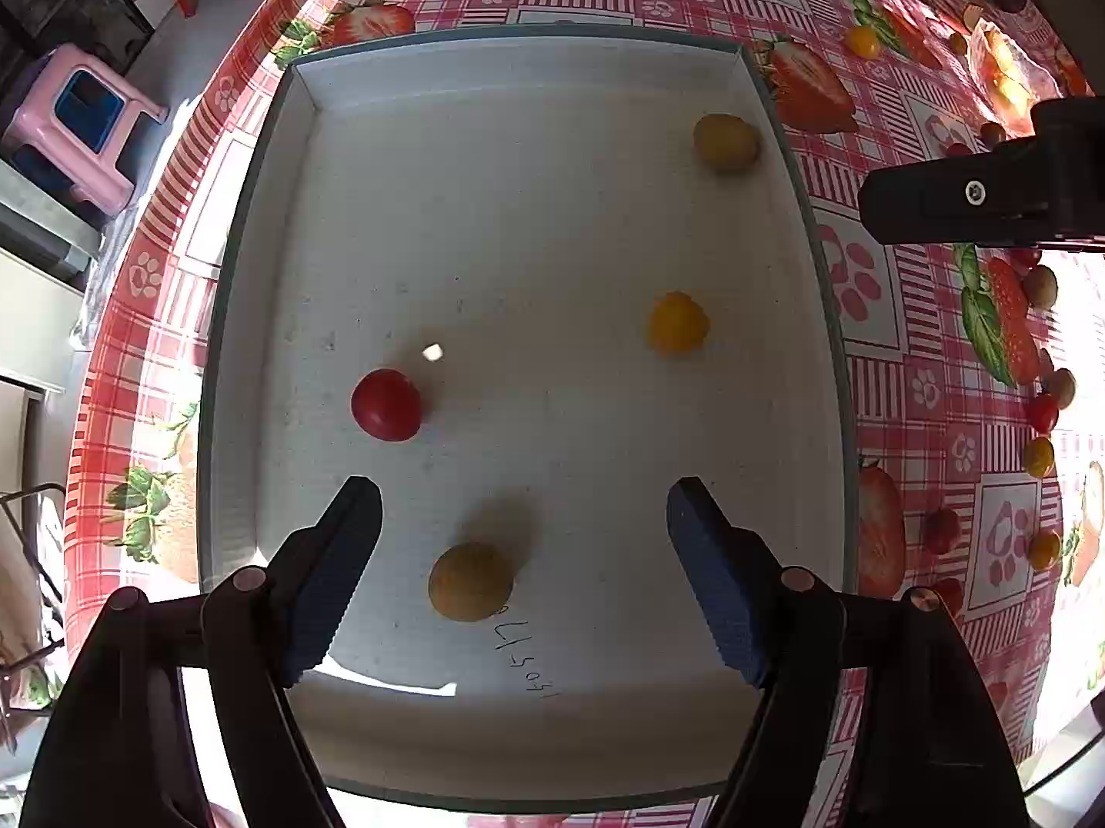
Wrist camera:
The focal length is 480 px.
Q: The red tomato seen at x=386, y=404 width?
A: 23 millimetres
Q: Out of the white tray seen at x=519, y=218 and the yellow tomato seen at x=677, y=324, which is closer in?
A: The yellow tomato
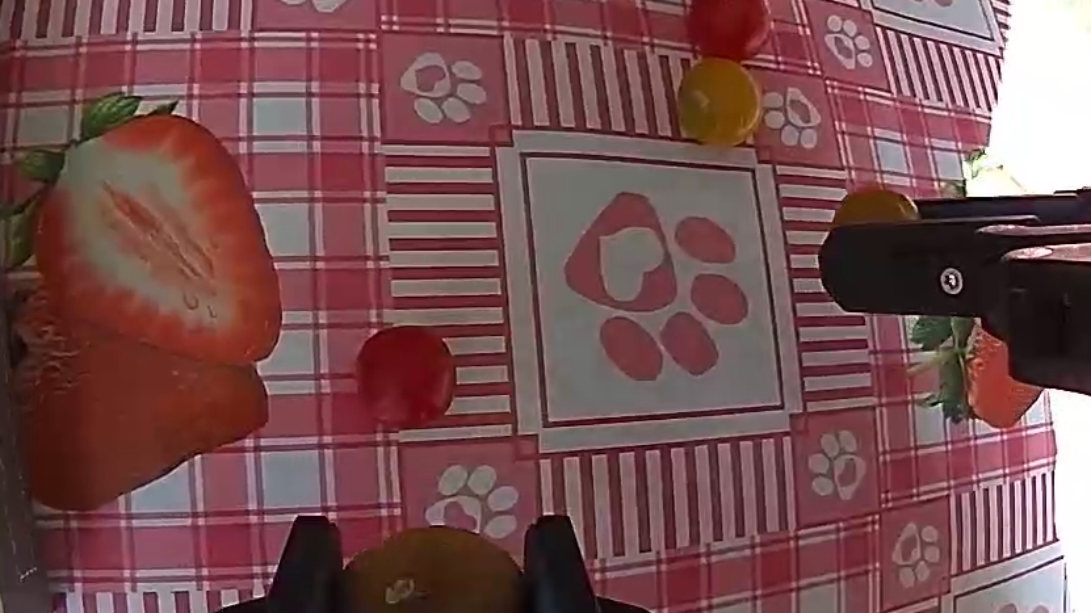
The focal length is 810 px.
Q: Out of the red tomato seen at x=407, y=376 and the brown-green round fruit seen at x=433, y=612, which is closer in?
A: The brown-green round fruit
